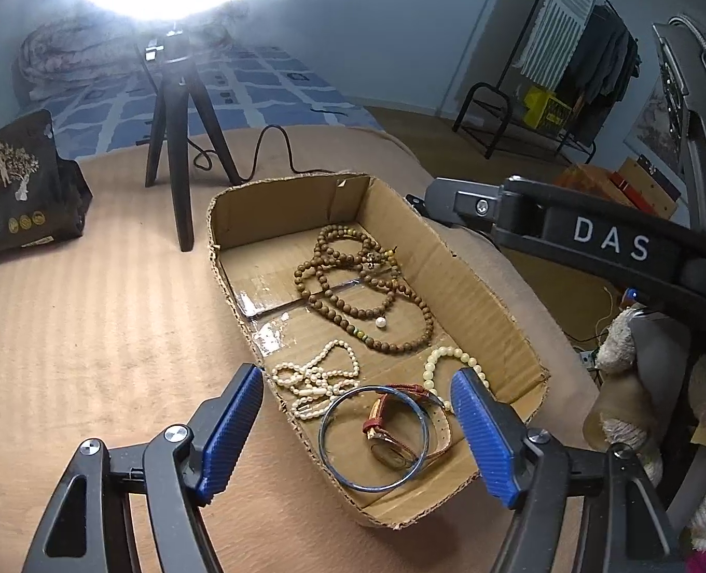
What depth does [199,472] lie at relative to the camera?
62 millimetres

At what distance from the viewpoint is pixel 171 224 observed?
291 millimetres

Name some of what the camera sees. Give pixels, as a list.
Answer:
- blue bangle (374,438)

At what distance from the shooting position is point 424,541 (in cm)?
16.4

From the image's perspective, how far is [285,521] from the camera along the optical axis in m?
0.156

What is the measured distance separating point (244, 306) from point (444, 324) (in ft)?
0.572

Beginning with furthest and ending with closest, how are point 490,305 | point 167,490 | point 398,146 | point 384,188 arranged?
1. point 398,146
2. point 384,188
3. point 490,305
4. point 167,490

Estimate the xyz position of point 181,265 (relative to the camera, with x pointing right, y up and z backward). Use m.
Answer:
(-0.157, 0.019, -0.263)

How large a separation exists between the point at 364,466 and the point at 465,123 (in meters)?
2.270

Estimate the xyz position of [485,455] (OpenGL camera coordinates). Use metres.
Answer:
(0.038, -0.049, -0.078)

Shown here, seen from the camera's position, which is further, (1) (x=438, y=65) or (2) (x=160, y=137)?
(1) (x=438, y=65)

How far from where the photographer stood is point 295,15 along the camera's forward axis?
1.082 meters

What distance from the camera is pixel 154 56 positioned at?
0.587ft

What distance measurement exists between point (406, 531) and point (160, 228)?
1.138 ft

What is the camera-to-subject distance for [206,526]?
0.459 ft

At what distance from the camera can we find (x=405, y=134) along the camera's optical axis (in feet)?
4.918

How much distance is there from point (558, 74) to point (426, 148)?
1.167 meters

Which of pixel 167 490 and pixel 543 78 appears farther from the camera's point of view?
pixel 543 78
